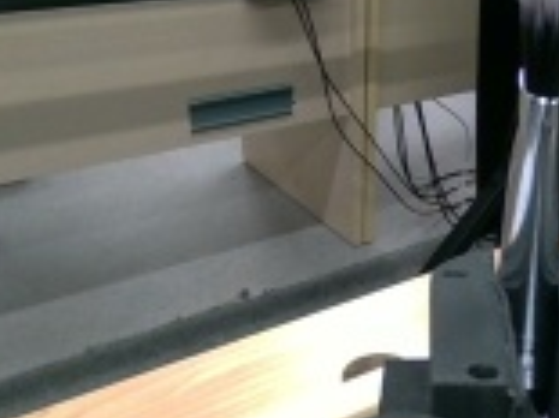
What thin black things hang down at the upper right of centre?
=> Cables
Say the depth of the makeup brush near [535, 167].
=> 0.09 metres
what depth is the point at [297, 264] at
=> 1.80 metres
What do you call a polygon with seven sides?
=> A heptagon
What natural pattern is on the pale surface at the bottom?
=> Woodgrain
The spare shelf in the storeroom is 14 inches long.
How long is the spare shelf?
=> The spare shelf is 14 inches long.
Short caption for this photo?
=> Workspace with dangling cables
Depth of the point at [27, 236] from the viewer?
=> 1.97 metres
